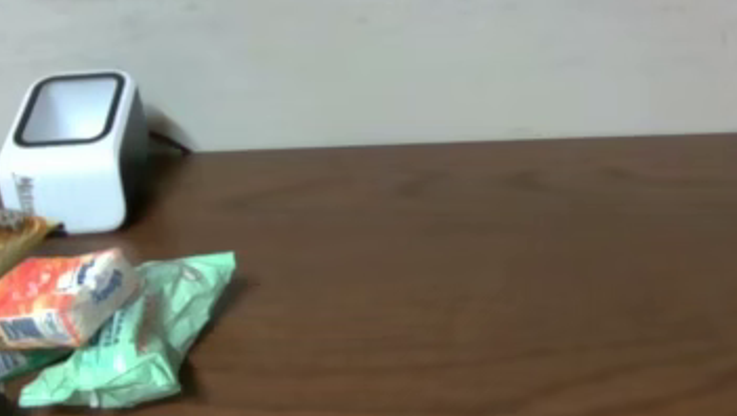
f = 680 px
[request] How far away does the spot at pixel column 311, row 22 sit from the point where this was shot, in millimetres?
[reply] 571
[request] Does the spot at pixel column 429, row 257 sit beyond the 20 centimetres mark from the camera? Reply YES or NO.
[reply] YES.
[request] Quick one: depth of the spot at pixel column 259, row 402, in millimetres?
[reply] 340
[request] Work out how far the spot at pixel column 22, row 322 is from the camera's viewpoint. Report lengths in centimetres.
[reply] 32.5
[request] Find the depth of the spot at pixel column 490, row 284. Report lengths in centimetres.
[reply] 42.2
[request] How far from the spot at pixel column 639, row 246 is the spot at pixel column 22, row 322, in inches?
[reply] 14.6
